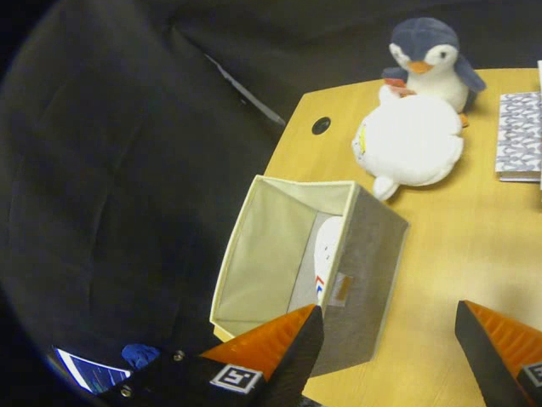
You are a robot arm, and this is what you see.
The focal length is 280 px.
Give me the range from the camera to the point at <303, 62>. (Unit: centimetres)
72.9 cm
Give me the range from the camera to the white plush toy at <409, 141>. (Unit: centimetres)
33.5 cm
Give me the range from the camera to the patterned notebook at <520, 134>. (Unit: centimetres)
26.0 cm
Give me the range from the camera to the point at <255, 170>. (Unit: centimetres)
117.5 cm
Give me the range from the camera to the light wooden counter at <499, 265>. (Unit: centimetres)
26.2 cm
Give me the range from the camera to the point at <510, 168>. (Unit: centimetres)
25.9 cm
